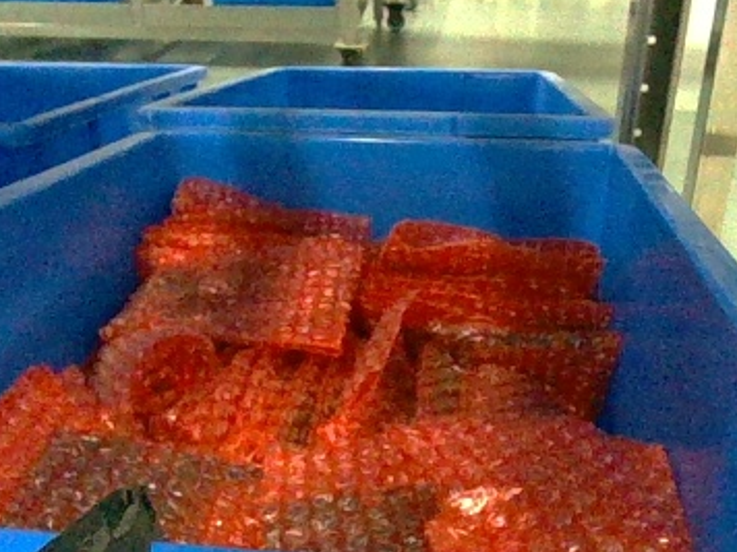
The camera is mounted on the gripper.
Q: Estimate how far from the lens the red-filled bin @ <352, 412> is.
[1] 35.4cm [2] 168.7cm [3] 77.3cm
A: [1]
Q: Estimate how far from the lens the spot at <297, 381> is.
[1] 41.4cm [2] 22.5cm
A: [1]
Q: Estimate how far from the lens the spot at <464, 462> is.
[1] 30.0cm [2] 49.1cm [3] 80.1cm
A: [1]
Q: Estimate how far from the lens the spot at <719, 327> is.
[1] 13.0cm [2] 28.2cm
A: [2]
Q: Estimate how far from the lens the spot at <462, 290> is.
[1] 13.0cm [2] 25.2cm [3] 48.9cm
A: [3]
Q: Estimate how far from the lens the spot at <352, 222> is.
[1] 26.9cm [2] 116.5cm [3] 56.0cm
A: [3]
Q: The spot at <7, 445> or the spot at <270, 342>: which one is farther away from the camera?
[1] the spot at <7, 445> [2] the spot at <270, 342>
A: [2]
Q: Estimate the real-world distance between the spot at <7, 445> and the red-filled bin @ <352, 412>.
[1] 40.4cm [2] 70.1cm [3] 13.5cm [4] 23.3cm
A: [3]
